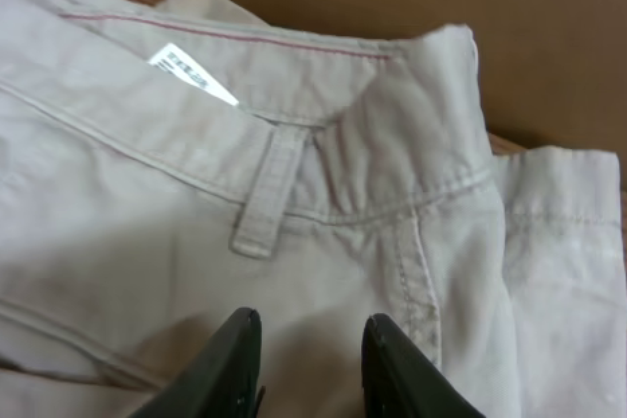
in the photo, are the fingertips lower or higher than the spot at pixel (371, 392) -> Higher.
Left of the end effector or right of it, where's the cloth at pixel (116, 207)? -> Left.
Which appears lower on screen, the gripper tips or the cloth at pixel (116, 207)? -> The gripper tips.
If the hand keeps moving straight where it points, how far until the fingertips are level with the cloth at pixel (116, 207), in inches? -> 1.9 in.
